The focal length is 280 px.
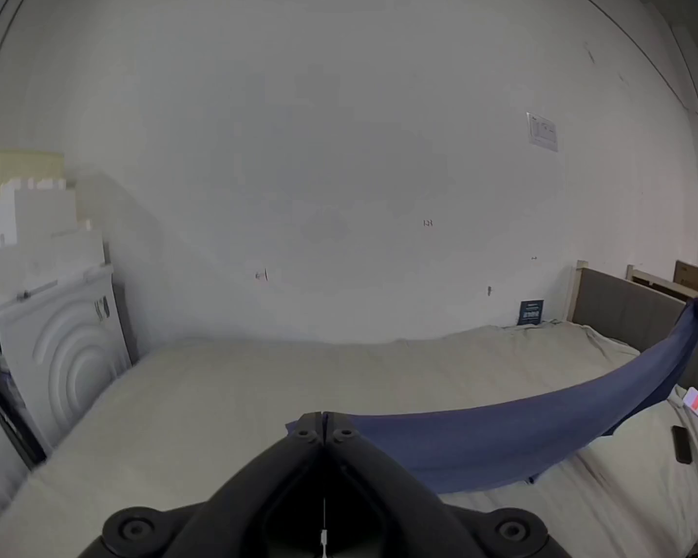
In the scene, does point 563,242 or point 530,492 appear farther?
point 563,242

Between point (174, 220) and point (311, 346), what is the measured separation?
28.06 inches

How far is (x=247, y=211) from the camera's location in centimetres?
93.1

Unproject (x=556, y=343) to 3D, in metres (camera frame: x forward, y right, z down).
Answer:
(0.953, 0.895, 0.255)

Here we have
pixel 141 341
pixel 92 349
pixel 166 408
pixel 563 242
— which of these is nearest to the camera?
pixel 166 408

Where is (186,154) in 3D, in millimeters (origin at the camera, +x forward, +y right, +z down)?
(844, -588, -474)

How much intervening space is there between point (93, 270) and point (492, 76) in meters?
1.815

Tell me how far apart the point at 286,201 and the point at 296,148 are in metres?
0.197

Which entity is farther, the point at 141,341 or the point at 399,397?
the point at 141,341

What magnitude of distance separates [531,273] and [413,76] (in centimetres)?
103.5

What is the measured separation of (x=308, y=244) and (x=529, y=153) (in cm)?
111.4

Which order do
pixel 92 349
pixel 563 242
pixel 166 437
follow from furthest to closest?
pixel 563 242
pixel 92 349
pixel 166 437

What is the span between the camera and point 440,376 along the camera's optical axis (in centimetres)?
79.5

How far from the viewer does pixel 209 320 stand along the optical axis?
99.0 cm

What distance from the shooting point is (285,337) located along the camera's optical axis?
1.052m

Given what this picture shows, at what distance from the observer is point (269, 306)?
1016 millimetres

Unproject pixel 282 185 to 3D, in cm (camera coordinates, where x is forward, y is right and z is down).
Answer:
(93.1, -23.0, -33.6)

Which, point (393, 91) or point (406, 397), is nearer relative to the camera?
point (406, 397)

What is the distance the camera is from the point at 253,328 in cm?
102.4

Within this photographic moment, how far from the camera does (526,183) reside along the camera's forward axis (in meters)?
1.080

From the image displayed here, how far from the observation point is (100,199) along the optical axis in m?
0.803

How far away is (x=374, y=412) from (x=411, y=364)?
0.283 metres

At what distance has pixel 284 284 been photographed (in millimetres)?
1010
